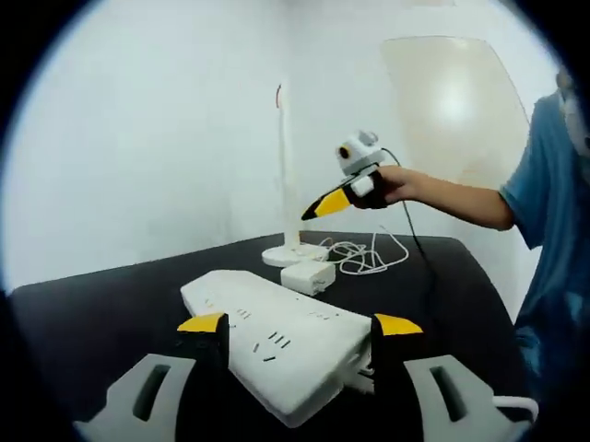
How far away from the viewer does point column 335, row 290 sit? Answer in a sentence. Point column 335, row 290 appears at a camera distance of 0.252 m.
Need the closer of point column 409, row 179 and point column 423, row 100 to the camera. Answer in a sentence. For point column 409, row 179 versus point column 423, row 100, closer to the camera is point column 409, row 179.
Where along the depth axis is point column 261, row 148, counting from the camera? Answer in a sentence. In this image, the depth of point column 261, row 148 is roughly 0.739 m.
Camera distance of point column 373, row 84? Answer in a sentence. The distance between the lens and point column 373, row 84 is 0.599 m.
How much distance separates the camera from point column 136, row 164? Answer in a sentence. The z-distance from the camera to point column 136, row 164 is 0.365 m.
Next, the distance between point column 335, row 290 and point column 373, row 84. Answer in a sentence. distance from point column 335, row 290 to point column 373, row 84 is roughly 0.793 m
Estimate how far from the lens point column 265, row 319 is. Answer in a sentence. The estimated depth of point column 265, row 319 from the camera is 0.119 m.
